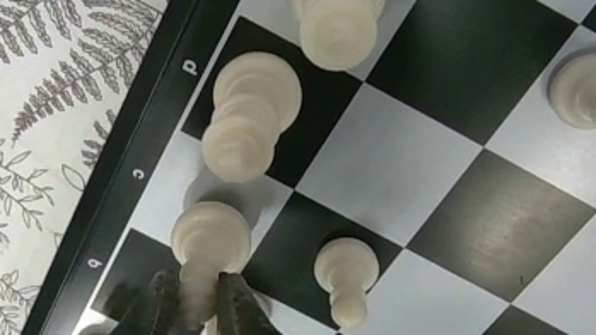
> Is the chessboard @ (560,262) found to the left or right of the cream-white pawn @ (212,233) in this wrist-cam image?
Right.
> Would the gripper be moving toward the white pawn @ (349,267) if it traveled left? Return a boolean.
False
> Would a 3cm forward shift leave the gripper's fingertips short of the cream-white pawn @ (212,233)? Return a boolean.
False
